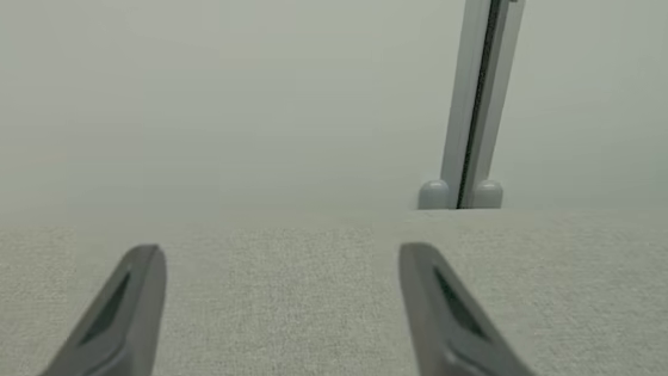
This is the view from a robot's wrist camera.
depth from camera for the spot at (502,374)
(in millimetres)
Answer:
About 75 mm
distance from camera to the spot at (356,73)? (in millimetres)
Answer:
About 725 mm
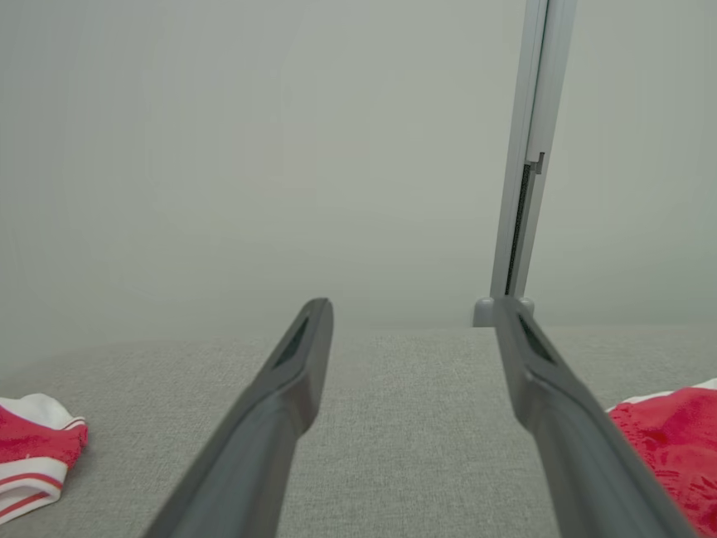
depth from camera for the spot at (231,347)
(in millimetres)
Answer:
About 413 mm
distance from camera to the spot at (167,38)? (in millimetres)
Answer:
About 594 mm
